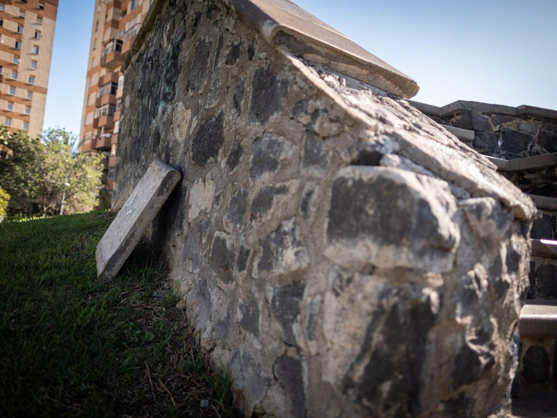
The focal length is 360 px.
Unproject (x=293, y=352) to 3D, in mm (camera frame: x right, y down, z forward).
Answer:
(51, 479, 1208)

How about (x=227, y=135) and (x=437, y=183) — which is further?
(x=227, y=135)

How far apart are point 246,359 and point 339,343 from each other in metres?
0.53

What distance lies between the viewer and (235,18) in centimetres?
193

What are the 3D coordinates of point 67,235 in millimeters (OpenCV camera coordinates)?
(-1851, 230, 3128)

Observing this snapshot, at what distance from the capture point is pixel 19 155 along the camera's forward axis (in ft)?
46.9

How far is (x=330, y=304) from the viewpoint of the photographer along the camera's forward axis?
3.53 feet

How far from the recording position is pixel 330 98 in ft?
4.14

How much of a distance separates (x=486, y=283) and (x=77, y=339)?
1.74m

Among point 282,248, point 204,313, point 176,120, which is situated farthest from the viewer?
point 176,120

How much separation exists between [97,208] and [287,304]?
17448 millimetres

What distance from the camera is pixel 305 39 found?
60.9 inches

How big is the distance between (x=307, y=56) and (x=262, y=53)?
0.21m

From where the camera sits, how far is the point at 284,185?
137 cm

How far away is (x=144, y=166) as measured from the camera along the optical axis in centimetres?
327

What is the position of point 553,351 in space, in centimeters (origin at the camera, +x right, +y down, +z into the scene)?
(127, 66, 171)

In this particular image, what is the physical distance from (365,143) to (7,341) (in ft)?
5.87

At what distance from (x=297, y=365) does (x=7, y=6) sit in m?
35.5

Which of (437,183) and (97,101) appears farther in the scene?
(97,101)

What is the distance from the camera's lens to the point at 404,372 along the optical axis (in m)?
0.98

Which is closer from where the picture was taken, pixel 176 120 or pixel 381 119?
pixel 381 119

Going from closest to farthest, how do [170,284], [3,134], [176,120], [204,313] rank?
[204,313]
[170,284]
[176,120]
[3,134]

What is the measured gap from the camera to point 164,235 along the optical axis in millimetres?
2441
